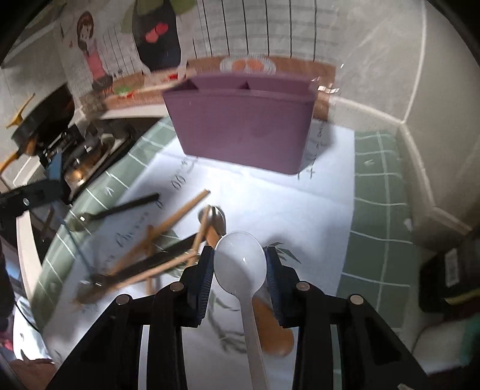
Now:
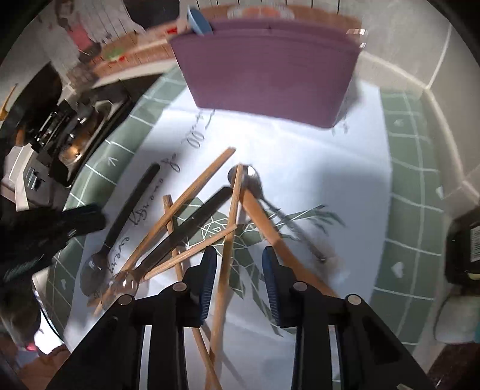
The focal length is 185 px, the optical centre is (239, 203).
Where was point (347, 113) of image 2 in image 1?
[316, 159]
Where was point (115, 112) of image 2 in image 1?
[117, 148]
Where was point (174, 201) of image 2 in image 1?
[154, 231]
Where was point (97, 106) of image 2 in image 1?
[102, 138]
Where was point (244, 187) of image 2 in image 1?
[209, 224]
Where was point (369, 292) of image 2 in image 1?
hidden
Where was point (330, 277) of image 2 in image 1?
hidden
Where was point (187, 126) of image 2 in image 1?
[173, 170]
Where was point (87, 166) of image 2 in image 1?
[88, 191]
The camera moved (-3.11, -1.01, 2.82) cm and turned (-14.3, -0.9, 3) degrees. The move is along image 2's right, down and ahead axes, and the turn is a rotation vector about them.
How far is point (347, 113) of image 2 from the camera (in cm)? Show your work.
Match in image 1: (316, 159)
Lens distortion: too large to triangulate
Estimated depth ≈ 18.7 cm
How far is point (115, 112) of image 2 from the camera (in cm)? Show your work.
Match in image 1: (117, 148)
Lens distortion: too large to triangulate
Estimated depth ≈ 24.4 cm
